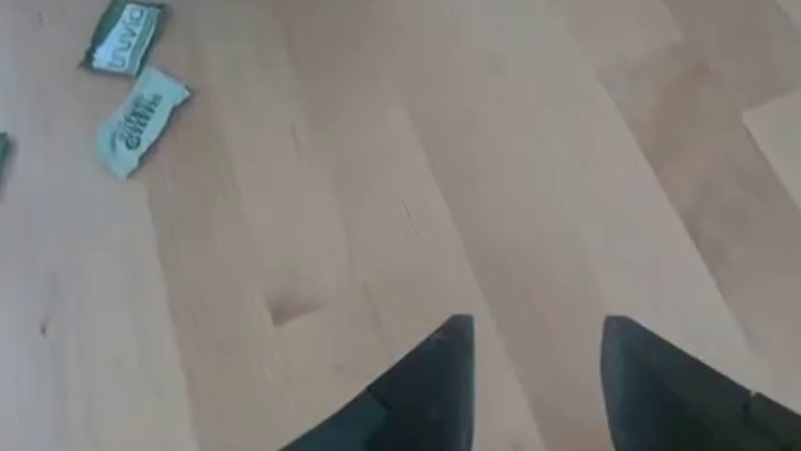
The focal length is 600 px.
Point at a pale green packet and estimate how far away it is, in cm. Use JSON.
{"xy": [134, 125], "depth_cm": 31.9}
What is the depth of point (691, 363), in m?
0.086
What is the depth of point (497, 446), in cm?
23.9
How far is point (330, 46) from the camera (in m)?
0.320
